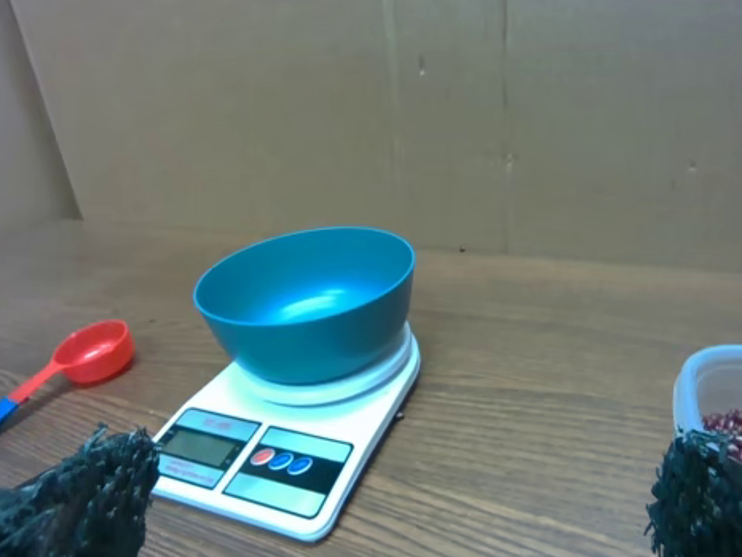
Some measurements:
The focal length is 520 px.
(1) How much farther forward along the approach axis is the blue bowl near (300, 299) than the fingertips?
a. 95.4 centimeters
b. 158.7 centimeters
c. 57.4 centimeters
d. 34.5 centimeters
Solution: d
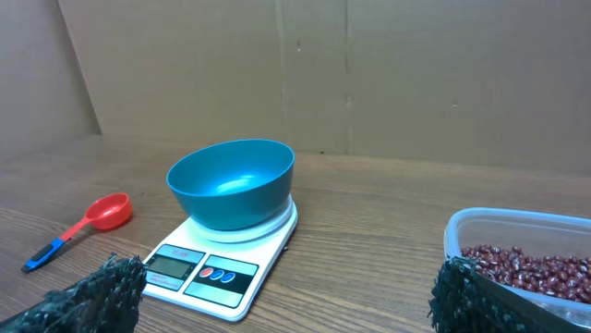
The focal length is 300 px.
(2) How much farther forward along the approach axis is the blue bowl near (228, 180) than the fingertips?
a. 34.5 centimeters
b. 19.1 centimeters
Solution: a
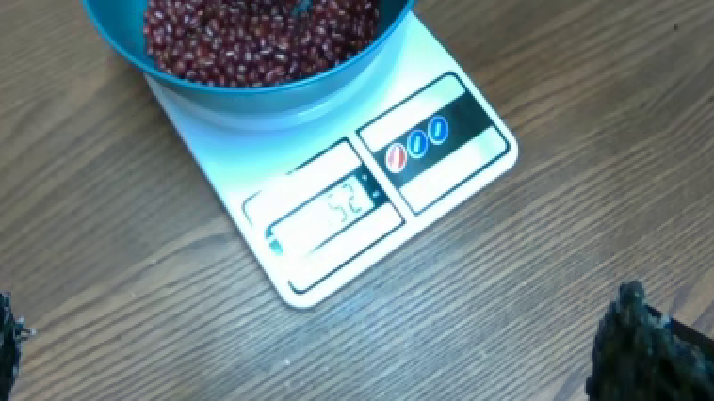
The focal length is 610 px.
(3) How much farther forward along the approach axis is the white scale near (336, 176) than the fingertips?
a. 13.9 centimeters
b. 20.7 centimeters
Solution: b
